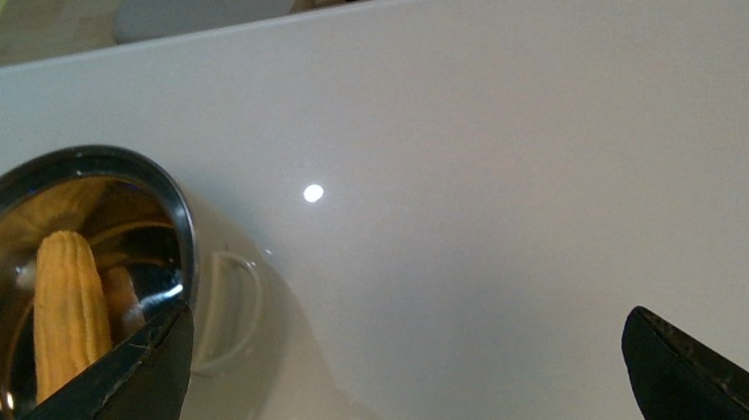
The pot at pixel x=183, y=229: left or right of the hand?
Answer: My answer: left.
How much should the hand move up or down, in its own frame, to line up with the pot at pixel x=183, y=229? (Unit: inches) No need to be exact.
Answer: The up/down move of the end effector in its own frame that lines it up with the pot at pixel x=183, y=229 is 4 in down.
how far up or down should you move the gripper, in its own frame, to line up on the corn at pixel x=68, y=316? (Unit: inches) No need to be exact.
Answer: The gripper's vertical error to the corn at pixel x=68, y=316, expressed in its own frame, is 7 in down.
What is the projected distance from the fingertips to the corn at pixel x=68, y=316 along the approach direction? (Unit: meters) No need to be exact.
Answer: Looks like 0.20 m.
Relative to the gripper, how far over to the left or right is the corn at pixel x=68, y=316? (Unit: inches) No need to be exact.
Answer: 9 in left to line up with the corn at pixel x=68, y=316.
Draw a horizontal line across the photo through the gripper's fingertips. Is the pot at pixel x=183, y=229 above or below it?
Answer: In the photo, the pot at pixel x=183, y=229 is above the gripper's fingertips.
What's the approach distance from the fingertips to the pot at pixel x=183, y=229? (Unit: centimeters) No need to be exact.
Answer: It's 19 cm.
